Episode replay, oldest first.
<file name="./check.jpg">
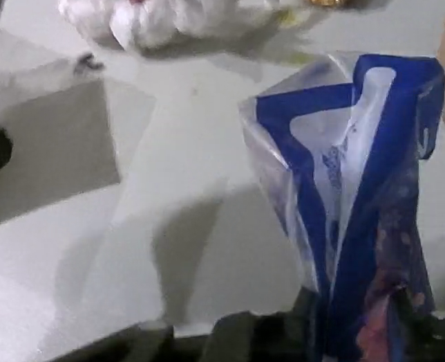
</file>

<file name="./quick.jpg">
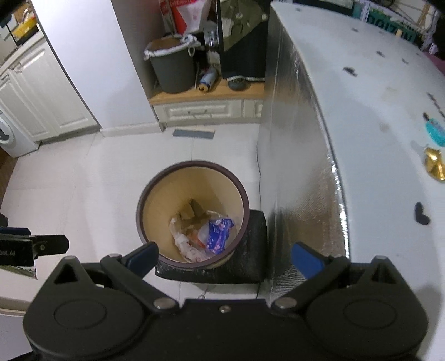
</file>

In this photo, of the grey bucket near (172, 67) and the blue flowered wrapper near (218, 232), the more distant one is the grey bucket.
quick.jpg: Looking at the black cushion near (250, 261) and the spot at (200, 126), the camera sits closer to the black cushion near (250, 261).
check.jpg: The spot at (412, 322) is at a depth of 3.9 inches.
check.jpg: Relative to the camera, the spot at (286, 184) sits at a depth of 5.6 inches.
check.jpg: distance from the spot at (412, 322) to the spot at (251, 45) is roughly 11.9 inches
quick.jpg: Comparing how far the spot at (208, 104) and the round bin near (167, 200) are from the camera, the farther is the spot at (208, 104).
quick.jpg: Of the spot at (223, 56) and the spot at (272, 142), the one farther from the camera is the spot at (223, 56).
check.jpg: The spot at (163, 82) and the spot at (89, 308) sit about 6.6 inches from each other.
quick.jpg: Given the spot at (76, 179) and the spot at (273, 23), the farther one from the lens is the spot at (76, 179).
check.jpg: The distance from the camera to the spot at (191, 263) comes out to 10.9 inches.
